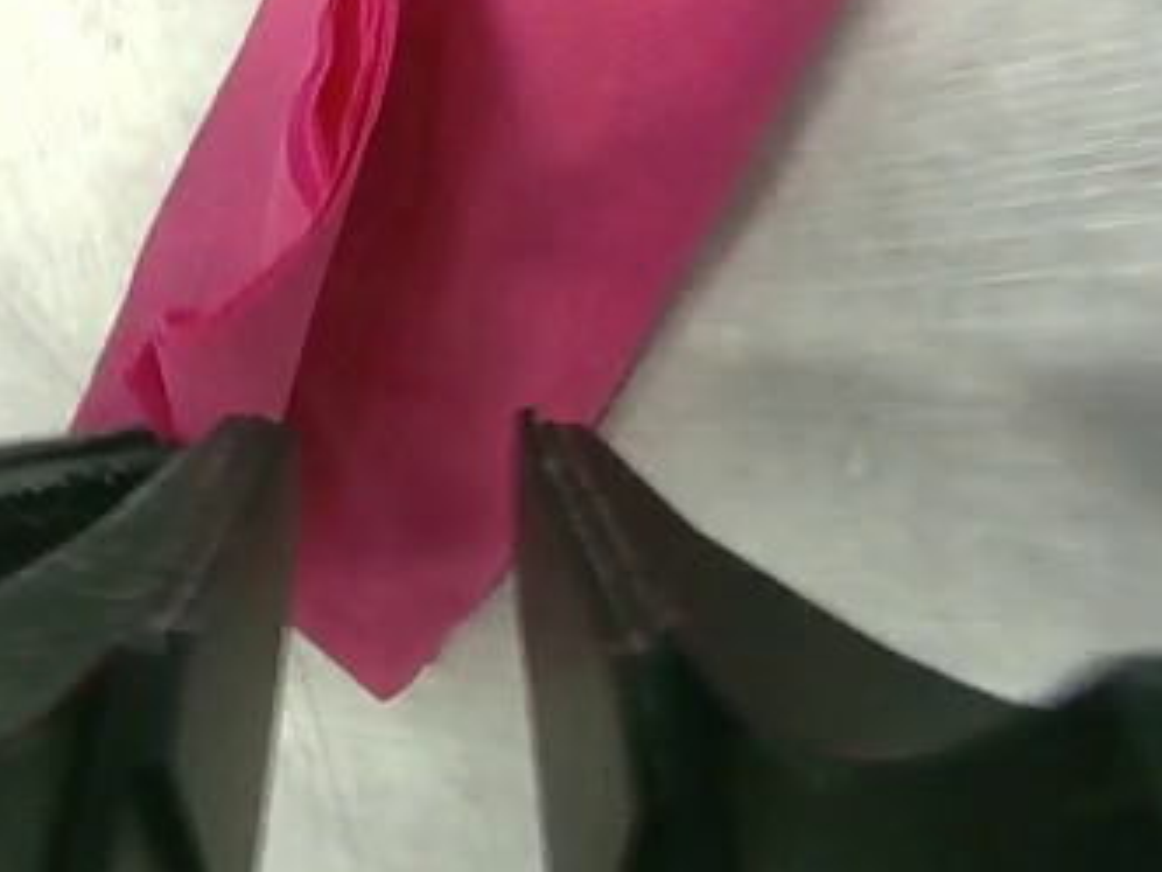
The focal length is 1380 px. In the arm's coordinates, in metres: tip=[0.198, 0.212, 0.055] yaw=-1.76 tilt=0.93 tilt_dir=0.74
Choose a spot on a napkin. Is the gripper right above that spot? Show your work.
Napkin: pixel (470, 148)
Going straight down, the gripper lands at: (633, 321)
Offset right in the picture ~ -0.019 m
Offset up in the picture ~ 0.021 m
Picture right, in the arm's axes = (cos(yaw), sin(yaw)) = (cos(-1.76), sin(-1.76)) = (-0.188, -0.982)
Picture up, in the arm's axes = (-sin(yaw), cos(yaw)) = (0.982, -0.188)
Move = offset right * picture right + offset up * picture up = -0.019 * (-0.188, -0.982) + 0.021 * (0.982, -0.188) = (0.024, 0.015) m
Goal = tip + move = (0.198, 0.212) + (0.024, 0.015) = (0.222, 0.227) m
Length of the move = sqrt(0.024**2 + 0.015**2) = 0.028 m
Lined up (within 0.02 m)? 0.028 >= 0.02, so no
